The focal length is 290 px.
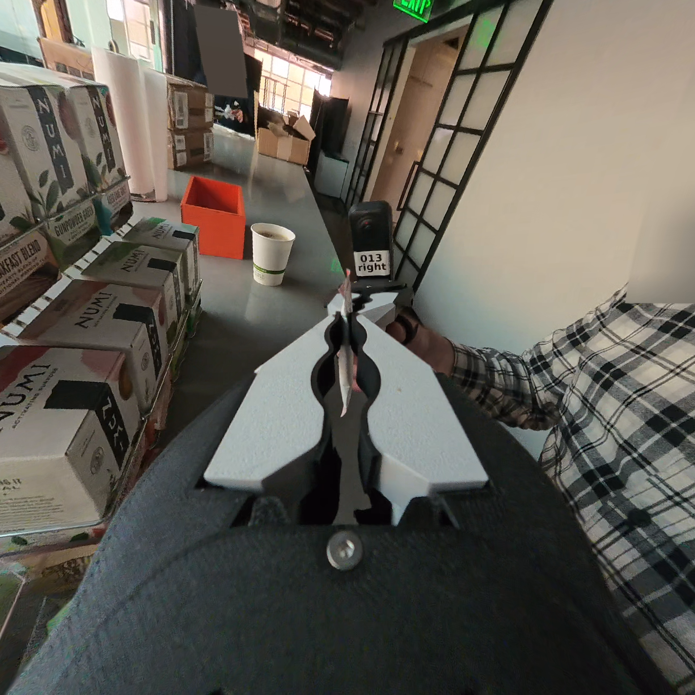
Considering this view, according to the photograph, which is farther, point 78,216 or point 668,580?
point 78,216

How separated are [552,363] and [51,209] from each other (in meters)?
0.57

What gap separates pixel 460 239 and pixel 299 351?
272.3 centimetres

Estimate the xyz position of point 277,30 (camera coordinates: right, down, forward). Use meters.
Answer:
(-1.196, -5.391, 4.954)

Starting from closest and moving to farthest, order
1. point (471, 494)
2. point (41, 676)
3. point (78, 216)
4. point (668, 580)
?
point (41, 676) < point (471, 494) < point (668, 580) < point (78, 216)

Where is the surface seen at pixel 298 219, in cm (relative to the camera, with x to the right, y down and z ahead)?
(-18.1, -46.9, 106.9)

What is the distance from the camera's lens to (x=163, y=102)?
724mm

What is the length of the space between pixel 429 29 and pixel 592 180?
319.4cm

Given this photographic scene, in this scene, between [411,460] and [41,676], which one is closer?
[41,676]

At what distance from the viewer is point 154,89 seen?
2.291 ft

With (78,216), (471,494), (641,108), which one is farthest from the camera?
(641,108)

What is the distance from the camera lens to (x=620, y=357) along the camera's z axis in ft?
0.96

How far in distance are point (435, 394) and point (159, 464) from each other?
2.89 inches

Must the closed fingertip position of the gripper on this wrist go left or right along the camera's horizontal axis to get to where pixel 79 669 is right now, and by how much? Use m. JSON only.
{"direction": "left", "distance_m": 0.035}

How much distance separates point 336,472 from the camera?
34.6cm

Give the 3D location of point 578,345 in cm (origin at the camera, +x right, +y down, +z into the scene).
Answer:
(29.3, -0.3, 37.0)

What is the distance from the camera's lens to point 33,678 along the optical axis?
0.131 feet

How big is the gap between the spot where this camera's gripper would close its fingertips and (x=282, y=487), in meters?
0.10

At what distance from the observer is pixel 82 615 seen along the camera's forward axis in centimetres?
4.5

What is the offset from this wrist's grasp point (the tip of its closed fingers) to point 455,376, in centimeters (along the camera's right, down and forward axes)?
(14.7, 5.5, 24.5)

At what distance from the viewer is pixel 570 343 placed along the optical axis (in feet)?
1.26

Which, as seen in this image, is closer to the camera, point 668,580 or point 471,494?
point 471,494

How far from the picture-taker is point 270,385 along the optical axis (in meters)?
0.09

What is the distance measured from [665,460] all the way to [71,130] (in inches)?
22.14

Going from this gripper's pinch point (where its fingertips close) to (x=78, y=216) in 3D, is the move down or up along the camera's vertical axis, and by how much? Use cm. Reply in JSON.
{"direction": "up", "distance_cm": 10.9}

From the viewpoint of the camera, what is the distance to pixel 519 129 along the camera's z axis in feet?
6.55

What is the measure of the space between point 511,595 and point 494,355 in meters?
0.44
